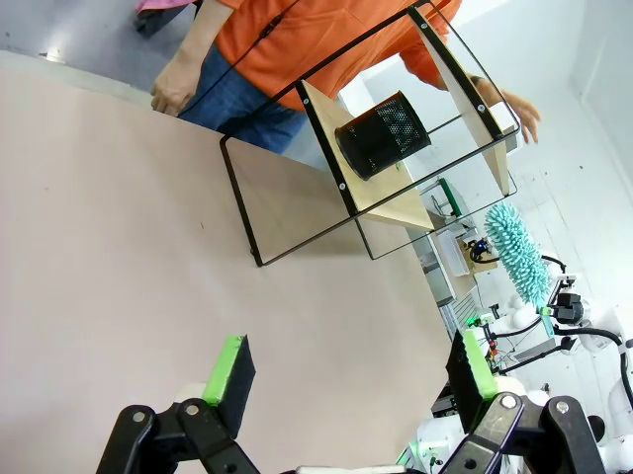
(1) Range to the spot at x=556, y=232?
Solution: The camera is 138.6 in from the spot at x=556, y=232.
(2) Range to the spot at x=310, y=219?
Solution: The camera is 25.6 in from the spot at x=310, y=219.
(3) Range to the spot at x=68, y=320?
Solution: The camera is 9.4 in from the spot at x=68, y=320.
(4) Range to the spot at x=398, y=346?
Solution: The camera is 29.0 in from the spot at x=398, y=346.
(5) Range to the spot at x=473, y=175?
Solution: The camera is 146.8 in from the spot at x=473, y=175.
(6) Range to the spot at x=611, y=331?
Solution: The camera is 30.7 in from the spot at x=611, y=331.
